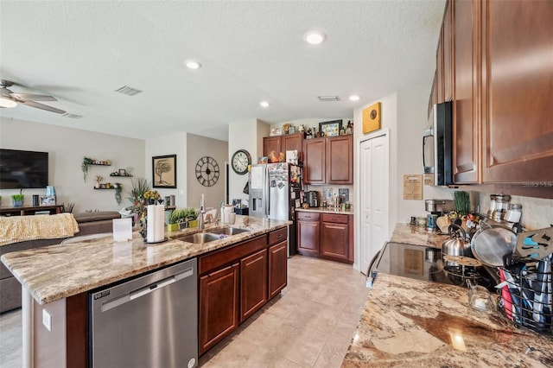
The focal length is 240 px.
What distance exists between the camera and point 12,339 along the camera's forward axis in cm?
205

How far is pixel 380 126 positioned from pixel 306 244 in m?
2.39

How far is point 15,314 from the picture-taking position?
7.99 feet

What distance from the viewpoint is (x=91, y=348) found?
117 centimetres

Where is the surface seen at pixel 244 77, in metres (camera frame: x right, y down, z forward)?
(-0.38, -1.30, 2.88)

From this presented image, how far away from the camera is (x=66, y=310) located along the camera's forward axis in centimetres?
110

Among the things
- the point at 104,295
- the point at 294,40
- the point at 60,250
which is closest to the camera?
the point at 104,295

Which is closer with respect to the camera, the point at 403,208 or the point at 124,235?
the point at 124,235

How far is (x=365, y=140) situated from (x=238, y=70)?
7.25ft

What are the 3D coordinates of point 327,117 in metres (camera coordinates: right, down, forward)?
(0.99, -1.29, 4.54)

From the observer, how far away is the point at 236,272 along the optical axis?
6.81ft

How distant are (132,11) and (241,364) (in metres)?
2.84

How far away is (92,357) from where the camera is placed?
1.17 m

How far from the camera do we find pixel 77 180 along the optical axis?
5660 millimetres

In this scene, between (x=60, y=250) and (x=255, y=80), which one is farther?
(x=255, y=80)

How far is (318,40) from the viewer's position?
204 centimetres

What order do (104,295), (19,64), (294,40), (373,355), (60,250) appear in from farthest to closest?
1. (19,64)
2. (294,40)
3. (60,250)
4. (104,295)
5. (373,355)

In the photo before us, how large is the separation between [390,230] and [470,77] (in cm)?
271

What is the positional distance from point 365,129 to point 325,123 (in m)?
1.18

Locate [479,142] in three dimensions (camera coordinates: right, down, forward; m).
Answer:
(0.64, -0.13, 0.75)

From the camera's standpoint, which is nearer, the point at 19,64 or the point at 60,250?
the point at 60,250

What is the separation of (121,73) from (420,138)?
3.75 m

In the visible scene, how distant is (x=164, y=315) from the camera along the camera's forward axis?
4.86ft
